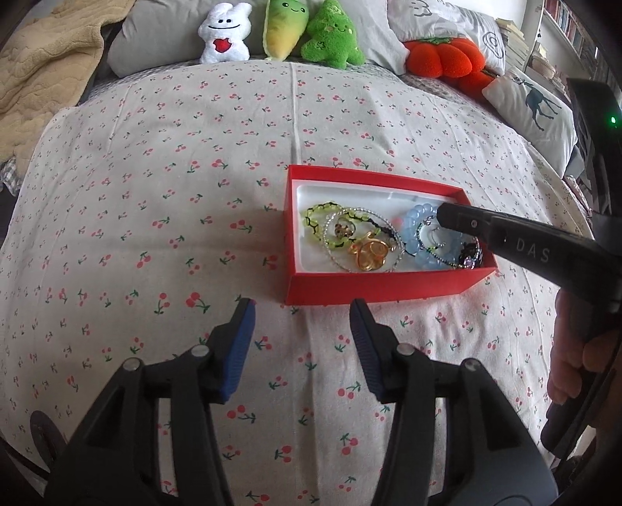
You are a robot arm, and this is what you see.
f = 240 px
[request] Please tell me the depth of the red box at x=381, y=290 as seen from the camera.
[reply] 16.2 cm from the camera.
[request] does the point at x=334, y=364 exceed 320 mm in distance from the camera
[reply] No.
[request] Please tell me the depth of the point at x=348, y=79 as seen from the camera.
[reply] It's 33.7 cm away.
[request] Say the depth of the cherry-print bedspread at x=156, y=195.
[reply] Estimated at 21.3 cm.
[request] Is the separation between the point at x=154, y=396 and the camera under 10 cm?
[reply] Yes.
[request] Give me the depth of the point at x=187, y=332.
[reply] It's about 14.9 cm away.
